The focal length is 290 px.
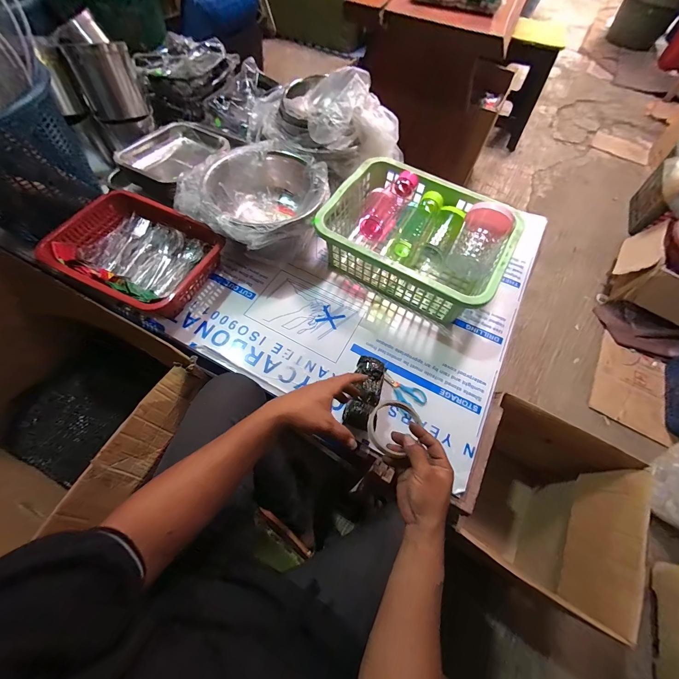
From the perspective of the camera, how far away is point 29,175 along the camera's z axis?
22.63 inches

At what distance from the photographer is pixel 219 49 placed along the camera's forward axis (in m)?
0.838

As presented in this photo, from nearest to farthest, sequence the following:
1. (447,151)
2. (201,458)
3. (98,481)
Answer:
(201,458) < (98,481) < (447,151)

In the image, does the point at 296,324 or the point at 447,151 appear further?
the point at 447,151

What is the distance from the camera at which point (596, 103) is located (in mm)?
1844

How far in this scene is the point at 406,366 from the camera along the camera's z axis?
0.652m

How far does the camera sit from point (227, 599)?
367mm

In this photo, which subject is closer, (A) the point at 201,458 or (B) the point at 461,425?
(A) the point at 201,458

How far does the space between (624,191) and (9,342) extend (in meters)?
2.820

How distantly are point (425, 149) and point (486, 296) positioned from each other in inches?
39.20

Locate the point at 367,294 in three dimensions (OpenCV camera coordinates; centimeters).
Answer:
(6.8, -11.0, 71.9)

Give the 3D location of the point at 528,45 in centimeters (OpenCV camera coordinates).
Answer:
(93.3, -145.5, 145.1)

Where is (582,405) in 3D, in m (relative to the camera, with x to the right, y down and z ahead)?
(0.921, 0.250, 1.112)

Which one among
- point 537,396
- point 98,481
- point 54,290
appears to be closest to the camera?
point 98,481

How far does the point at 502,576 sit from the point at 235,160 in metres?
1.376

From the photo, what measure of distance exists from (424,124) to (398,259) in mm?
914

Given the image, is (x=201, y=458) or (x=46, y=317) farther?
(x=46, y=317)

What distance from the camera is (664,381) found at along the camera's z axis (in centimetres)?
112.3

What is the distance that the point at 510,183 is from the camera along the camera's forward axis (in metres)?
1.580

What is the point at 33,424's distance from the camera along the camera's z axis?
2.860ft

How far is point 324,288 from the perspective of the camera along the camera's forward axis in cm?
73.1

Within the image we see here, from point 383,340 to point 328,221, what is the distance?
12.07 inches

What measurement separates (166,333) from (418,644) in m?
0.666
